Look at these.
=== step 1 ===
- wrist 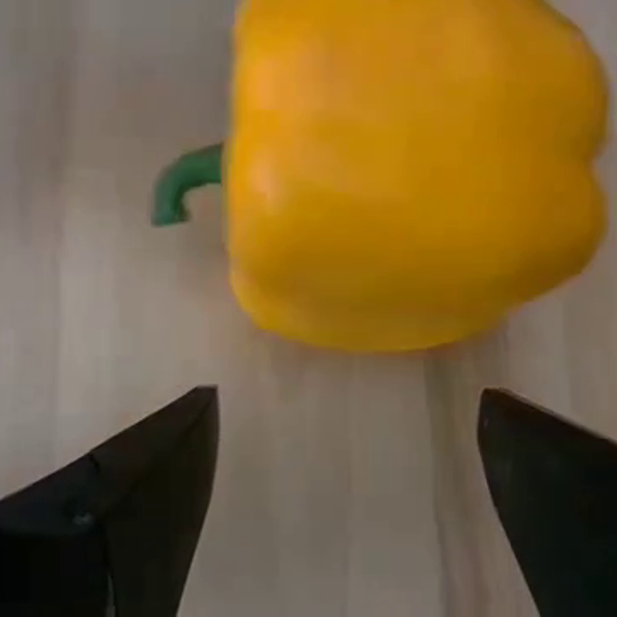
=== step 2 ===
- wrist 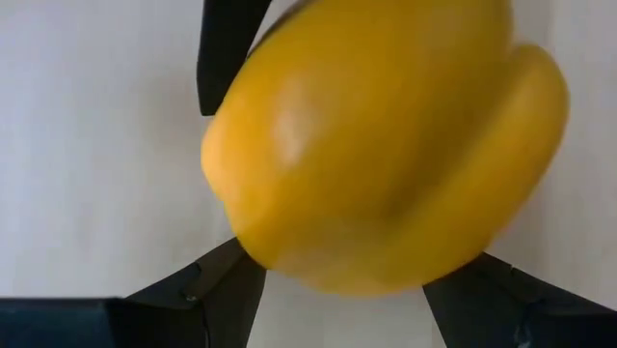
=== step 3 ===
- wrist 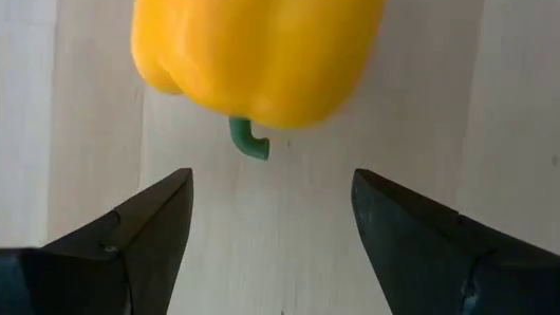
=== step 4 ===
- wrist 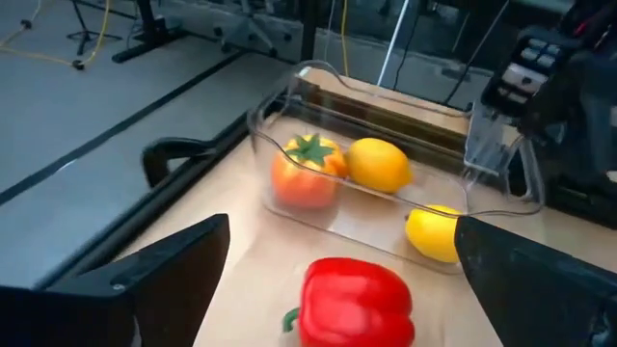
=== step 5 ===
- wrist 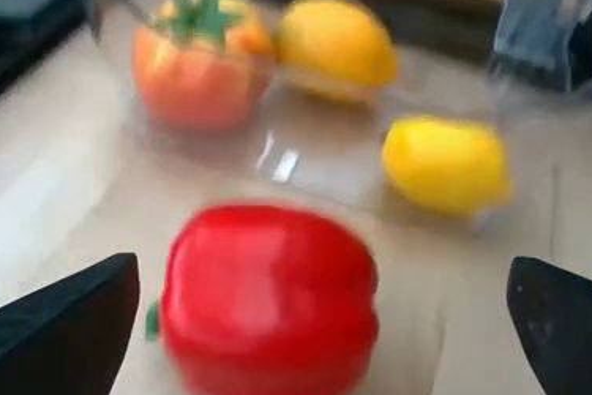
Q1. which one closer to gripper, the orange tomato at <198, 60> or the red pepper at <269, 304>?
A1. the red pepper

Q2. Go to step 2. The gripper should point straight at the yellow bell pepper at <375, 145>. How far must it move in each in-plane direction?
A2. 2mm to the right, 41mm up

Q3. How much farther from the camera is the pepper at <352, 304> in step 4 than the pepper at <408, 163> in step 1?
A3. 118mm

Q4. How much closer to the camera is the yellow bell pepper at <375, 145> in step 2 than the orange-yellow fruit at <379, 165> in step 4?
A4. 273mm

